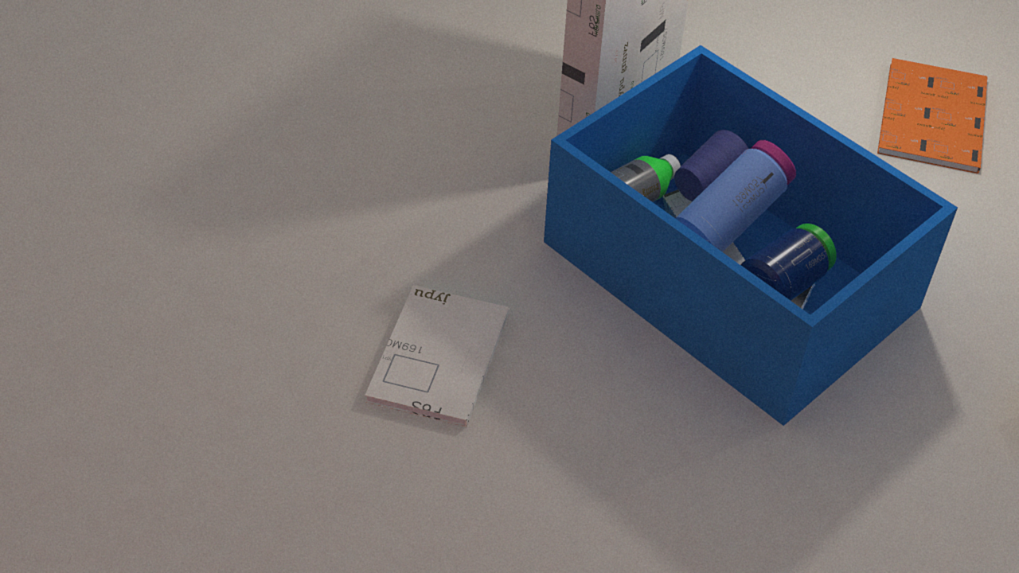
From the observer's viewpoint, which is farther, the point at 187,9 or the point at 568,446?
the point at 187,9

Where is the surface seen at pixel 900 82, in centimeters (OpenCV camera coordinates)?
(53.9, -28.1, 200.0)

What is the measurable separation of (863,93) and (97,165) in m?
1.03

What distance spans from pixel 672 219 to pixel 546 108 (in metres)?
0.43

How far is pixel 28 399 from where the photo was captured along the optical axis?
160.2 centimetres

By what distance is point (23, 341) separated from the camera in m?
1.66

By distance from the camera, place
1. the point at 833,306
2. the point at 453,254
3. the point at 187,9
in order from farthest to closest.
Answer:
the point at 187,9 > the point at 453,254 > the point at 833,306

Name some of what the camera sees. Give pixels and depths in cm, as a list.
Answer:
- jar (739, 194): 164.8 cm
- book (934, 115): 195.5 cm

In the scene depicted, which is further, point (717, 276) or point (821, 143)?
point (821, 143)

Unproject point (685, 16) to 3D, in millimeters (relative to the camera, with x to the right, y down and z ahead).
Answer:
(229, -352, 1891)

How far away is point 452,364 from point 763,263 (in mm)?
363

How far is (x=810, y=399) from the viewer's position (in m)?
1.63

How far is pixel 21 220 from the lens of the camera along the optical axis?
1786mm

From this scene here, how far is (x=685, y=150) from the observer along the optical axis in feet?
6.22

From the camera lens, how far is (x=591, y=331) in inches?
66.77

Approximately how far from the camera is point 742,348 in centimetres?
159.5

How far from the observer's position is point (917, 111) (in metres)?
1.96

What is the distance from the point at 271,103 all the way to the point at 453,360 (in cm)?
51.4
